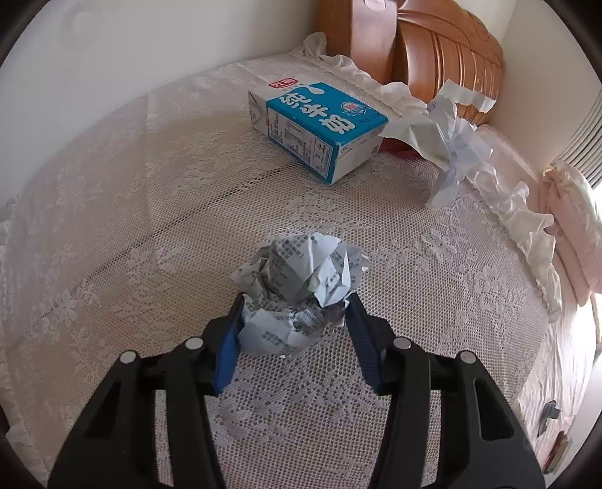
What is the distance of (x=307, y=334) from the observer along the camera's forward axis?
0.322ft

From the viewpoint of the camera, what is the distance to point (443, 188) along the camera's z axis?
15.1cm

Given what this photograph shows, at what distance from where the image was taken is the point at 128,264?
134 millimetres

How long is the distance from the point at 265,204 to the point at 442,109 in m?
0.153

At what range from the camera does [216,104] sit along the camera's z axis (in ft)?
0.738

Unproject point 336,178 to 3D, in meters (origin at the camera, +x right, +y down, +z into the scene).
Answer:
(0.029, -0.050, 0.166)

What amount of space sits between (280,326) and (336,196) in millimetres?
111

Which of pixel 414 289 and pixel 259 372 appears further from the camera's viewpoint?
pixel 414 289

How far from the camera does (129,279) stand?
12.9 cm

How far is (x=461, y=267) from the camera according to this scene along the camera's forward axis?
0.496ft

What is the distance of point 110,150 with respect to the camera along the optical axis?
18.8 centimetres

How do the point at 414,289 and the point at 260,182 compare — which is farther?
the point at 260,182

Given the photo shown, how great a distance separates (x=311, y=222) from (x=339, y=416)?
0.126 meters

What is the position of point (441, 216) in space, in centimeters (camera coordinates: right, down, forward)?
(12.5, -2.5, 17.2)

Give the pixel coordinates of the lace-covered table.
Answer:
[113,263]

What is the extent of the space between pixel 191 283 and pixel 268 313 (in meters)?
0.067

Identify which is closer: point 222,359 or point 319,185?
point 222,359

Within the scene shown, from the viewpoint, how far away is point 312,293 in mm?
89
